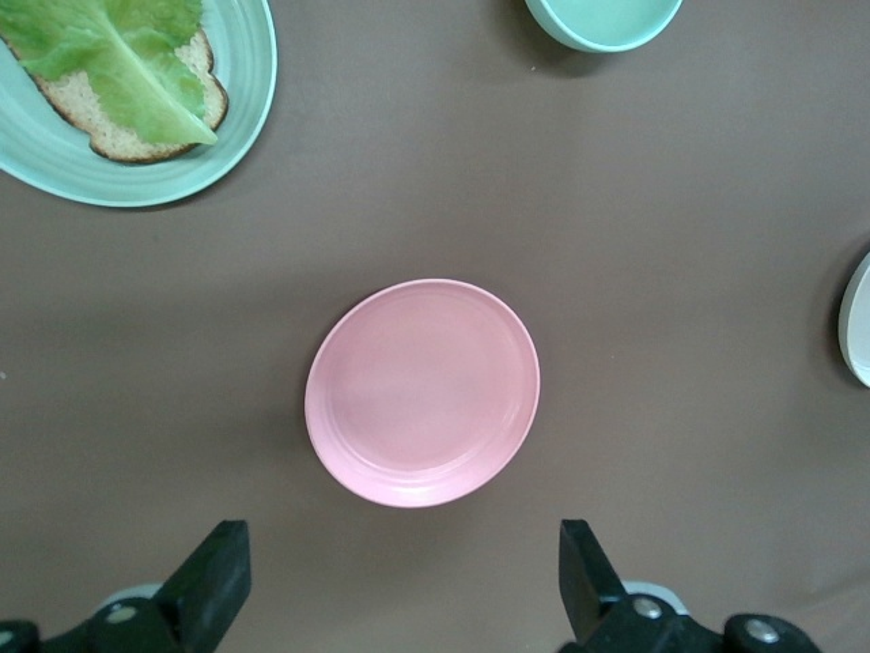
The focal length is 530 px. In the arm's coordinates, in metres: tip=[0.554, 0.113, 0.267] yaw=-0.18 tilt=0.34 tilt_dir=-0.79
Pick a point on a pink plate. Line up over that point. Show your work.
Pink plate: at (422, 393)
Going straight down, the gripper lands at: (333, 330)
Offset right in the image ≈ 0.072 m
Offset up in the image ≈ -0.070 m
Image right, in the arm's axes = (cos(yaw), sin(yaw)) = (cos(-0.18), sin(-0.18)) = (0.984, -0.179)
Image up, in the arm's axes = (-sin(yaw), cos(yaw)) = (0.179, 0.984)
Move = offset right × image right + offset up × image up = 0.072 × (0.984, -0.179) + (-0.070) × (0.179, 0.984) = (0.058, -0.082) m
Goal = tip + move = (0.554, 0.113) + (0.058, -0.082) = (0.612, 0.031) m
Length of the move = √(0.058² + (-0.082)²) = 0.100 m
Lined up before moving (within 0.02 m)? 0.100 ≥ 0.02, so no
